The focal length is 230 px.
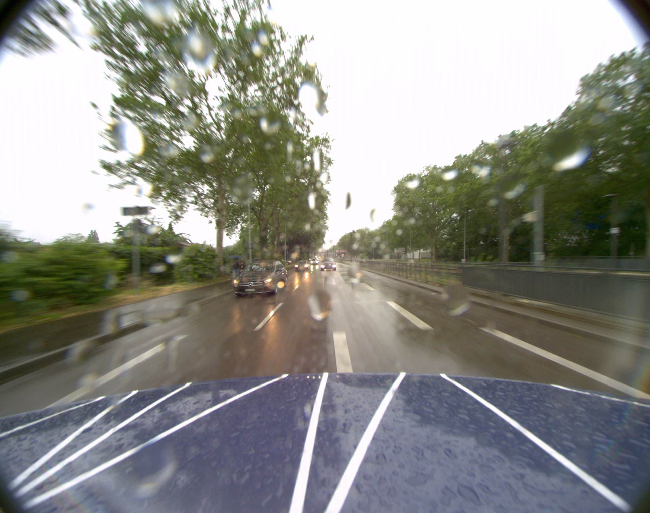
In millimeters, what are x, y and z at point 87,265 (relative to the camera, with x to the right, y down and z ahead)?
(-7164, 194, 6845)

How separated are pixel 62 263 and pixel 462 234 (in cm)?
5468

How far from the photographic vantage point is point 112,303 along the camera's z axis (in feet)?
24.3

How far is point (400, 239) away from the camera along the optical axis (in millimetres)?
67814

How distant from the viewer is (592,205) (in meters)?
30.9

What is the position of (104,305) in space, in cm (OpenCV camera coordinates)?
(-713, 150, 734)

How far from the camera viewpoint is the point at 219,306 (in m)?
8.50

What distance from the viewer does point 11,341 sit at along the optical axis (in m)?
4.83

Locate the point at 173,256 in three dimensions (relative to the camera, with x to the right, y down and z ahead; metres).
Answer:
(-12.06, -0.22, 18.02)

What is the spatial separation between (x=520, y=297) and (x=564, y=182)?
2791cm

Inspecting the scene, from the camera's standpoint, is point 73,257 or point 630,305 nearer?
point 630,305

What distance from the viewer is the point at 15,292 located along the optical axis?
5.34 m

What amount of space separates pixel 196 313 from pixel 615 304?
10027mm

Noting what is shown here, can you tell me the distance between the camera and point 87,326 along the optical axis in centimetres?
565

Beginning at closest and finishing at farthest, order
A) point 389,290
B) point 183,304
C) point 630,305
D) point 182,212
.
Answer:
1. point 630,305
2. point 183,304
3. point 389,290
4. point 182,212

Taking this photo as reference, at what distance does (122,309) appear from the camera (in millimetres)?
7411

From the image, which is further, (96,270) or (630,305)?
(96,270)

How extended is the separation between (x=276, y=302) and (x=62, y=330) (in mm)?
5566

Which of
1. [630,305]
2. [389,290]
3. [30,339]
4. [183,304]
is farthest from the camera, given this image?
[389,290]

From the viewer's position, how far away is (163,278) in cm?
1753

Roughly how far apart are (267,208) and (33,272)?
3273cm

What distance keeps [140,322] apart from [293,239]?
56642mm

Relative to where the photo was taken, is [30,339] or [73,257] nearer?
[30,339]
